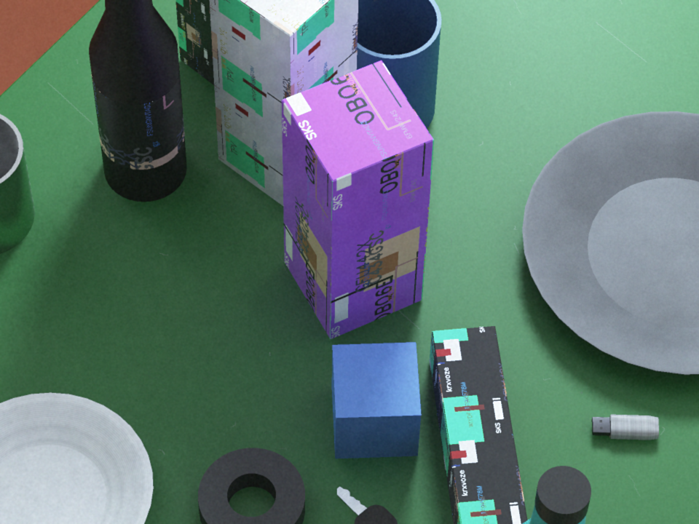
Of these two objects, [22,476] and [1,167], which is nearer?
[22,476]

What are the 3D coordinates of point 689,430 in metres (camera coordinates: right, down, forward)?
(0.230, 0.114, 1.570)

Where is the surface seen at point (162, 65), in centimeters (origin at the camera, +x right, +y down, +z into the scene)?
(-12.5, -13.2, 155.3)

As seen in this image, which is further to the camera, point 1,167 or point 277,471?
point 1,167

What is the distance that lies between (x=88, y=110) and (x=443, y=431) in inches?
14.96

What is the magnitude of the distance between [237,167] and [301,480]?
0.265m

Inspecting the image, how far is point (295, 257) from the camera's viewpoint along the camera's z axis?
5.266ft

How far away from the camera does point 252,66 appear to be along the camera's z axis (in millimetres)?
1558

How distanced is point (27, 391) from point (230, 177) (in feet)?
0.733

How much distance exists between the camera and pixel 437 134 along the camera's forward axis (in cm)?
170.4

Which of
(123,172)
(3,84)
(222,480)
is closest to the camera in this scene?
(222,480)

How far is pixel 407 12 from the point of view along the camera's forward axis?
5.484ft

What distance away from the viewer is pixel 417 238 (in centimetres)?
155.3

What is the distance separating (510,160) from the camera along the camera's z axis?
1.692 metres

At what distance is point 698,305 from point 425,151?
265 mm

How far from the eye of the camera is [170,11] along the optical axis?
1.764 metres

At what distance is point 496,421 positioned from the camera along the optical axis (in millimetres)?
1527

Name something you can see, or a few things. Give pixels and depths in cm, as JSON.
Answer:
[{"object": "USB stick", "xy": [626, 426], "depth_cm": 155.9}, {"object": "box", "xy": [355, 197], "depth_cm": 147.5}]
